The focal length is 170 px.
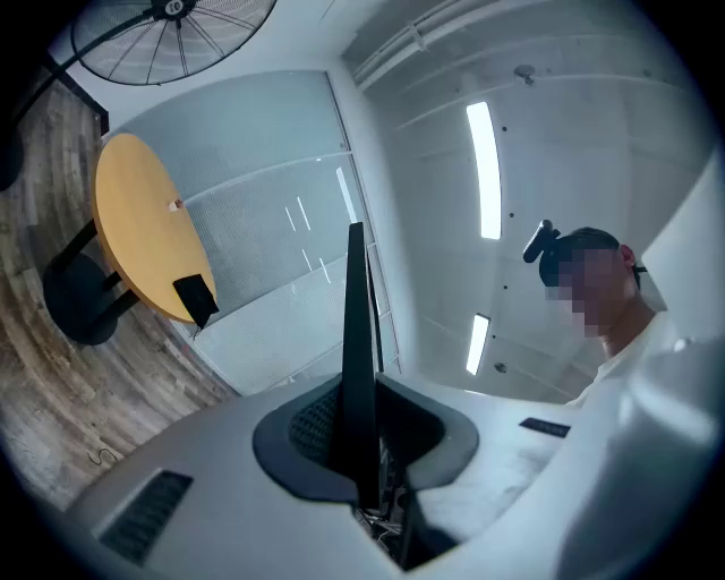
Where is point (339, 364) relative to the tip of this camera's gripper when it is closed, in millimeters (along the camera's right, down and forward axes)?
(-300, 1009, 2220)

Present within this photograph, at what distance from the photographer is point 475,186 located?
5.700 ft

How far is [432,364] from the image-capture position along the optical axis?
3.53m

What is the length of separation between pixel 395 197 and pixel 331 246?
42.72 inches

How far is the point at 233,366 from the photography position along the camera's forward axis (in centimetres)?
156.0

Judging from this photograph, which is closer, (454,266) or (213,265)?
(213,265)

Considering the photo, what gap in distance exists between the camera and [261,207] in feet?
4.42

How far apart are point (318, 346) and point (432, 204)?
259.0 centimetres

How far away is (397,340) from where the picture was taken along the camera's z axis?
9.330ft

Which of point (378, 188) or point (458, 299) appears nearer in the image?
point (378, 188)

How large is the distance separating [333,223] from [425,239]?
152.8 cm

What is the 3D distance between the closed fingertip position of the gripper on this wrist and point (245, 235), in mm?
1707

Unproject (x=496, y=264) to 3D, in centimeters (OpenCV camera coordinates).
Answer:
(188.5, -35.4, 197.8)

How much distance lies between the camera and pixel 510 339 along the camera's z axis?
85.70 inches

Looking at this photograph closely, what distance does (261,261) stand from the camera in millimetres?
1483

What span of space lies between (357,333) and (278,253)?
5.505ft

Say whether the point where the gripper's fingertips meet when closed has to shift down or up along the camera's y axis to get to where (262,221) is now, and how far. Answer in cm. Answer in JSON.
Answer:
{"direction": "up", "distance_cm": 68.5}

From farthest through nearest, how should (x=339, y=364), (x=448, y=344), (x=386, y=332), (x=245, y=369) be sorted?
(x=448, y=344) > (x=386, y=332) > (x=339, y=364) > (x=245, y=369)

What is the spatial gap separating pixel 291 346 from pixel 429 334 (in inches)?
105.88

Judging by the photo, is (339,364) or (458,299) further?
(458,299)

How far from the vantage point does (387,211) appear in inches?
80.24

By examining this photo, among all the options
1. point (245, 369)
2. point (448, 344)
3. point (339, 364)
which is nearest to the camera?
point (245, 369)

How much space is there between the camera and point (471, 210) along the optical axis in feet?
6.33

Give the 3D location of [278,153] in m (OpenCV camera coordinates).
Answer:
(-0.756, -1.270, 1.250)

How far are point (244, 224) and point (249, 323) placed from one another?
96.6cm

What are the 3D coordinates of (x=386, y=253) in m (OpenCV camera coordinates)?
(0.359, -0.490, 2.217)

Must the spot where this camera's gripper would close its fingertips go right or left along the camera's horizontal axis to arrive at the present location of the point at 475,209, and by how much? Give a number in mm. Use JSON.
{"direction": "right", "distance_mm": 1517}
